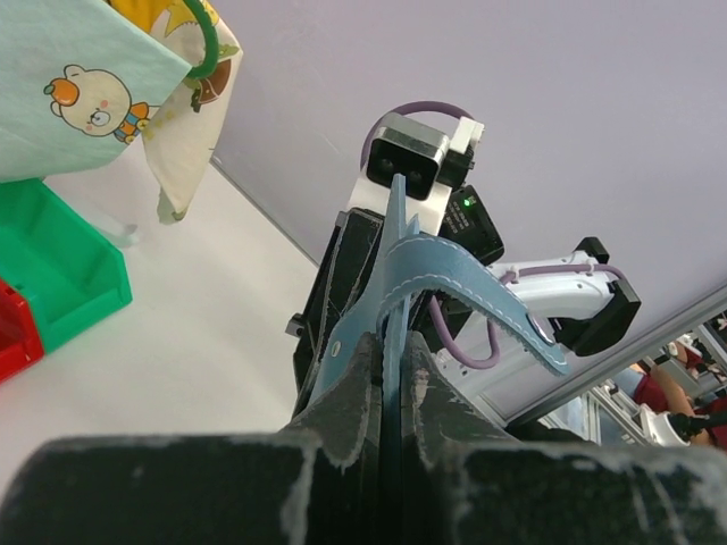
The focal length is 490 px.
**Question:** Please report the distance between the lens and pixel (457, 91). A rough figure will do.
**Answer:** Looks like 80 centimetres.

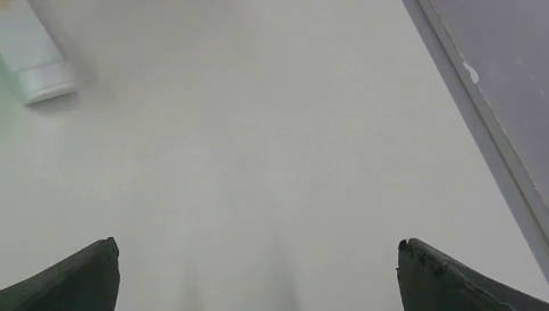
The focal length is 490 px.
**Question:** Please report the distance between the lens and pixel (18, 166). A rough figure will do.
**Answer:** Looks like 24 centimetres.

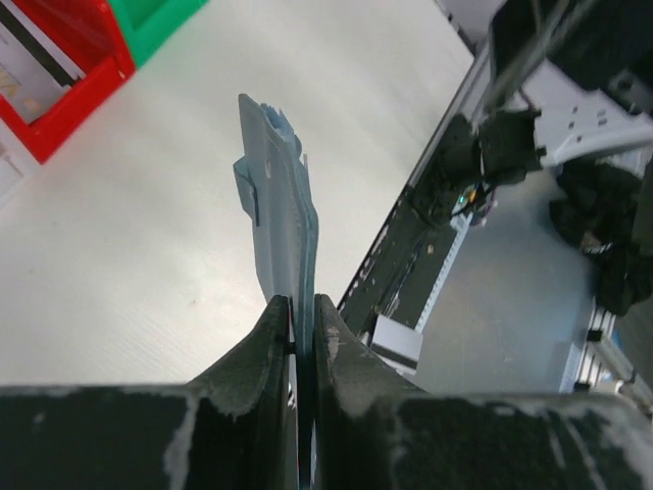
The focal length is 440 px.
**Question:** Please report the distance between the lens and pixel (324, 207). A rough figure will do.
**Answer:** Looks like 53 centimetres.

